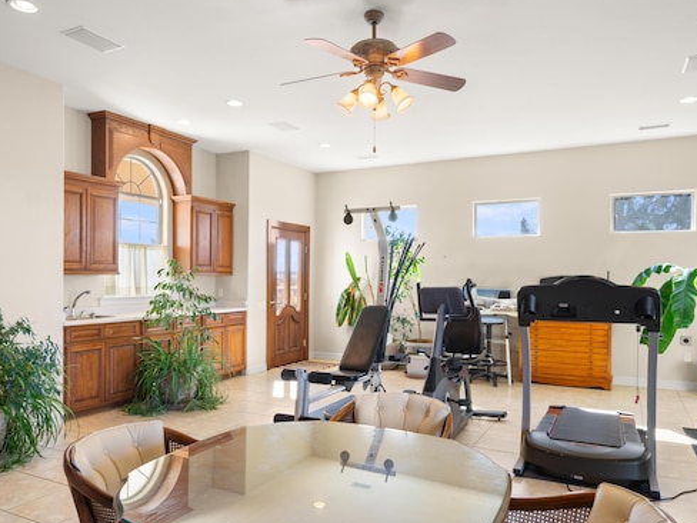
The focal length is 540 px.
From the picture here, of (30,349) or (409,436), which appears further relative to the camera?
(30,349)

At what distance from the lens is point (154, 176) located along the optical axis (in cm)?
678

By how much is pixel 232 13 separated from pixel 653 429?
3870 mm

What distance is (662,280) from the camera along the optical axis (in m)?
6.82

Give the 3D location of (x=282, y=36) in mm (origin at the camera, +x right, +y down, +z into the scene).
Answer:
(-483, -1626, 3927)

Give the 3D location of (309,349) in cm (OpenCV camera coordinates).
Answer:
(-65, 144, 877)

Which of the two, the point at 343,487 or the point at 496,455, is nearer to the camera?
the point at 343,487

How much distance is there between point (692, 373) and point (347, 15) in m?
5.99

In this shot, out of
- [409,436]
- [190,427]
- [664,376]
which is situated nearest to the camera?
[409,436]

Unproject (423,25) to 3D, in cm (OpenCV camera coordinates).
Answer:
(52, -163, 376)

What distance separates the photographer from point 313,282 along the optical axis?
8.90 m

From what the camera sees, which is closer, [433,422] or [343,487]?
[343,487]

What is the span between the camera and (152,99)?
528 centimetres

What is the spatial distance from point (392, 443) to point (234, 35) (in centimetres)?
309

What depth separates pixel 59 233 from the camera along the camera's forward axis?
4823mm

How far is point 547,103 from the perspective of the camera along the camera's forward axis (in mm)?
5409

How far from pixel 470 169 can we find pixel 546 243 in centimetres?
152

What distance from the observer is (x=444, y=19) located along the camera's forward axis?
3.68 metres

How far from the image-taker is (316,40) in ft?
10.3

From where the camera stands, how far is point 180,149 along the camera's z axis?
22.3 ft

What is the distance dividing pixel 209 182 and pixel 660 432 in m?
6.10

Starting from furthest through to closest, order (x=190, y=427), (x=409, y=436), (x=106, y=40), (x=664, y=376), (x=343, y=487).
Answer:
1. (x=664, y=376)
2. (x=190, y=427)
3. (x=106, y=40)
4. (x=409, y=436)
5. (x=343, y=487)

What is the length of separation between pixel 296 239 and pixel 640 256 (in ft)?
15.8
